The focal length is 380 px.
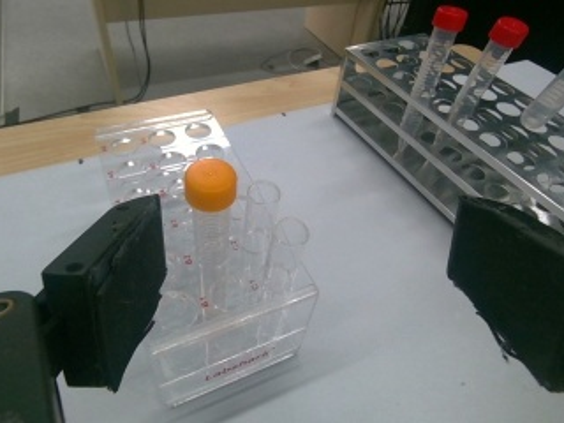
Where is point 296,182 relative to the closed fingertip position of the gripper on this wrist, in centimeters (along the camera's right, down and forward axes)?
(0.7, -2.7, 21.9)

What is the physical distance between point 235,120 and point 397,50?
0.18 m

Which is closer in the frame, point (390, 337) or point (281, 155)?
point (390, 337)

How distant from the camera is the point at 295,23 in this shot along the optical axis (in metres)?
2.31

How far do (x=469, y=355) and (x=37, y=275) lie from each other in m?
0.28

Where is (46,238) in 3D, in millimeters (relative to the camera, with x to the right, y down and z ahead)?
(-167, 19, 264)

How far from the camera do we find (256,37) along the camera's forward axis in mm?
2128

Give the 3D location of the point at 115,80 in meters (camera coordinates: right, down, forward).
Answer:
(-0.665, -0.524, 1.499)

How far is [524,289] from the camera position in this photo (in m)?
0.08

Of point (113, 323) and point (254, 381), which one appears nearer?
point (113, 323)

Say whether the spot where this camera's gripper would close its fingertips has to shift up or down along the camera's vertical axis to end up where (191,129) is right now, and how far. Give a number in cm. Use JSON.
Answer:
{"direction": "up", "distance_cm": 5.6}

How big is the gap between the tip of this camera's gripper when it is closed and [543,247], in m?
0.06

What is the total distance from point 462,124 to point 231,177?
210mm

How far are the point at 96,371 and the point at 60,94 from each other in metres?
1.84

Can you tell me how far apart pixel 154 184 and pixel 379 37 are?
1.83 meters

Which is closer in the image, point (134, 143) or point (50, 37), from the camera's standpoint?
point (134, 143)

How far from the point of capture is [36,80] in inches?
64.27

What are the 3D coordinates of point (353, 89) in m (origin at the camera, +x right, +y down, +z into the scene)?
(0.067, -0.116, 0.365)

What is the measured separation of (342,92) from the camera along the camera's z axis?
381 millimetres

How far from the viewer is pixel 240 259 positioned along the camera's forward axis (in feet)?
0.61

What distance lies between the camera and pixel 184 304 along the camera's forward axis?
0.17 m

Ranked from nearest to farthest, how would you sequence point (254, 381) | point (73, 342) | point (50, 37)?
point (73, 342) < point (254, 381) < point (50, 37)

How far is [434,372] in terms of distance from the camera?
232mm

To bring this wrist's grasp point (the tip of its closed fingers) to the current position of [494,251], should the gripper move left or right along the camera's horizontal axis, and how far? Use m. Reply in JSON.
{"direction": "right", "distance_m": 0.042}

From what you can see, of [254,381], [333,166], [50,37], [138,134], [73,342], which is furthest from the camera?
[50,37]

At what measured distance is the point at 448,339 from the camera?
9.77 inches
